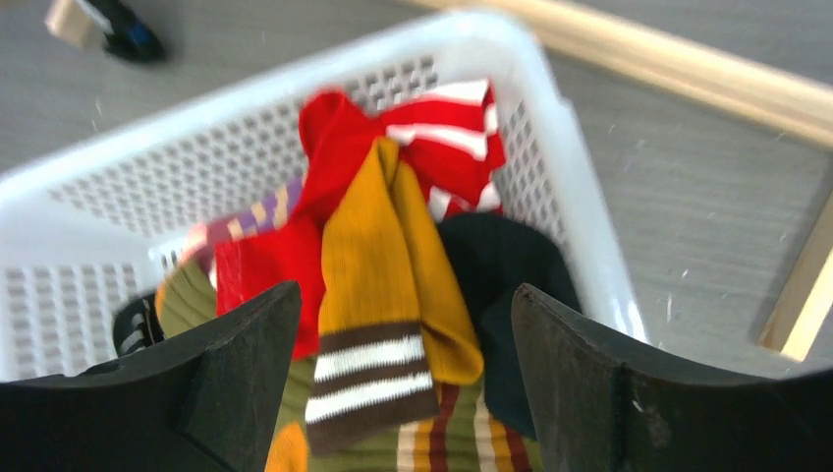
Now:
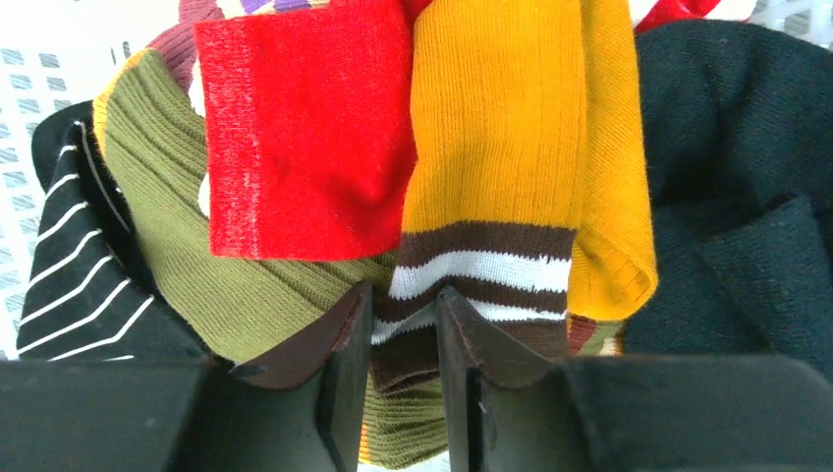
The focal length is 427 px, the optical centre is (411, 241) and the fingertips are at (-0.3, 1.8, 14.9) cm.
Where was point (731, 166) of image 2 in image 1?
[507, 281]
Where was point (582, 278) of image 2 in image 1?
[435, 355]
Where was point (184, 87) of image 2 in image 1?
[208, 276]
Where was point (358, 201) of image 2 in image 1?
[300, 324]
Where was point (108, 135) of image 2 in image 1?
[163, 305]
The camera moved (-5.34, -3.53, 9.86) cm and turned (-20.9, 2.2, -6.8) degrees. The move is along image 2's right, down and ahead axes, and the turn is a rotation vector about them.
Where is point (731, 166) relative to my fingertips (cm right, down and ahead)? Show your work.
In image 1: (507, 281)
Lens distortion: small
With the camera's turn undone = (507, 281) rotated by (20.9, -2.2, 6.8) degrees = (496, 133)
Shift in x = 496 - 731 = -235 px
Pixels from centre = 496 - 411 = 85 px
Depth = (focal length · move right - pixels from centre · move ahead) / shift = (427 · (-5.34) - 85 · 9.86) / (-235) = (-2280.18 - 838.1) / (-235) = -3118.28 / (-235) = 13.3 cm
Right of the camera = (x - centre x) · depth / focal length = (731 - 411) · 13.3 / 427 = 10.0 cm
Down from the camera = (y - centre y) · depth / focal length = (166 - 241) · 13.3 / 427 = -2.3 cm
From the fingertips = (right, down, depth) - fingertips = (10.0, -2.3, 13.3) - (-0.3, 1.8, 14.9) = (10.3, -4.1, -1.6) cm
Between the fingers? no
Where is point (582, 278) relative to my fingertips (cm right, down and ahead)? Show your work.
In image 1: (435, 355)
Lens distortion: small
With the camera's turn undone = (435, 355) rotated by (20.9, -2.2, 6.8) degrees = (414, 198)
Shift in x = 414 - 582 = -168 px
Pixels from centre = 414 - 411 = 3 px
Depth = (focal length · move right - pixels from centre · move ahead) / shift = (427 · (-5.34) - 3 · 9.86) / (-168) = (-2280.18 - 29.58) / (-168) = -2309.76 / (-168) = 13.7 cm
Right of the camera = (x - centre x) · depth / focal length = (582 - 411) · 13.7 / 427 = 5.5 cm
Down from the camera = (y - centre y) · depth / focal length = (278 - 241) · 13.7 / 427 = 1.2 cm
From the fingertips = (right, down, depth) - fingertips = (5.5, 1.2, 13.7) - (-0.3, 1.8, 14.9) = (5.8, -0.6, -1.2) cm
Between the fingers? no
